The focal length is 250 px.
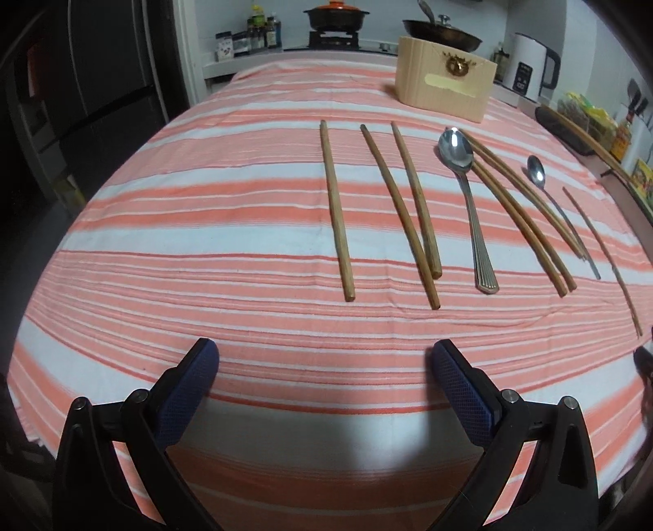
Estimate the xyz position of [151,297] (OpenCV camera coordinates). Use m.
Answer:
(-0.104, 0.016, 0.125)

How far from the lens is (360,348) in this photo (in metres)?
0.111

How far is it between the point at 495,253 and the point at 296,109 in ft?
0.994

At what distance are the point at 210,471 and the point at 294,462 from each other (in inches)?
1.48

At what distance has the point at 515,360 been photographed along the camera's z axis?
10.1 centimetres

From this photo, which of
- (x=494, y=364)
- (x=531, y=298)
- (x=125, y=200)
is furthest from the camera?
(x=125, y=200)

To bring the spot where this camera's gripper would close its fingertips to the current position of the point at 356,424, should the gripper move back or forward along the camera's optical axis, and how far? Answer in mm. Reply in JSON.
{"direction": "back", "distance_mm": 40}

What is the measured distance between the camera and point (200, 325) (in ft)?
0.382

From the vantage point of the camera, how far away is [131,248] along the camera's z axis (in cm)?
15.0

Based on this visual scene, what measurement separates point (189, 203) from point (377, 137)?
201mm

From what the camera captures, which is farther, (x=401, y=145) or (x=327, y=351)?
(x=401, y=145)

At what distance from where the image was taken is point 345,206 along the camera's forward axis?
0.561 ft

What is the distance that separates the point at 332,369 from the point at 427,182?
0.553 ft

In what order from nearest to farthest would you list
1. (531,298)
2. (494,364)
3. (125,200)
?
(494,364)
(531,298)
(125,200)

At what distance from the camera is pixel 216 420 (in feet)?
0.292

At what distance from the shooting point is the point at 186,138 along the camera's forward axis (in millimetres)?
263

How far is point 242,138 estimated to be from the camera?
9.64 inches

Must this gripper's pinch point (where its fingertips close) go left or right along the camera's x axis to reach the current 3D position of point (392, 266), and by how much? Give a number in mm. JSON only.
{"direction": "right", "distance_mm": 39}

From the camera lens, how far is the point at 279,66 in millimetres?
517

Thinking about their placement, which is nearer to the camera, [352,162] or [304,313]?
[304,313]

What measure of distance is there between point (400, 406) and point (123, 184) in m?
0.331

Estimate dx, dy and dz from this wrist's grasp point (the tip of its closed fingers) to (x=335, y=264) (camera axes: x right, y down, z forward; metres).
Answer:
(0.007, -0.038, 0.009)

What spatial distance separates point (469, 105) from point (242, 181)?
0.391 meters

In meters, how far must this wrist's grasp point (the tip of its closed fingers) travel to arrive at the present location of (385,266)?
0.051

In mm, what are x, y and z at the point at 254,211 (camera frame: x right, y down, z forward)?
(-48, -40, 167)

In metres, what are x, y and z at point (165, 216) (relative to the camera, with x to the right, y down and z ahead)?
(-0.126, -0.043, 0.169)
